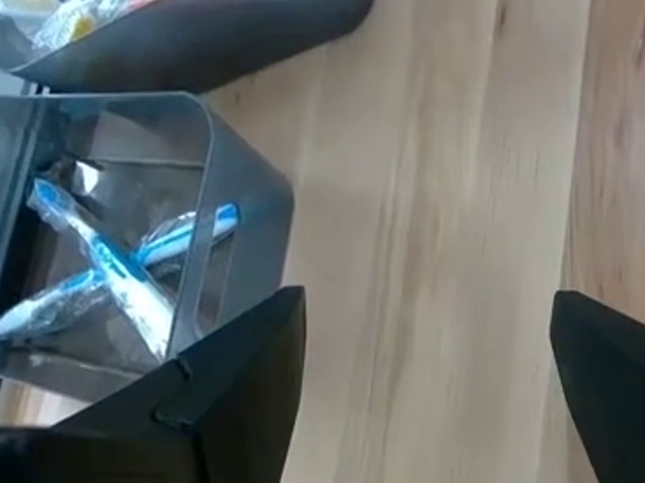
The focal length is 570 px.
[INFO] the point at (108,348) behind the point at (464,255) (depth): 8 cm
[INFO] larger camera distance the point at (57,153) or the point at (422,322): The point at (57,153)
[INFO] nearer to lens (the point at (123,146) / the point at (273,34)): The point at (273,34)
[INFO] lens-to-point at (202,92) distance: 35 cm
[INFO] the point at (273,34) to the point at (123,146) dist: 12 cm
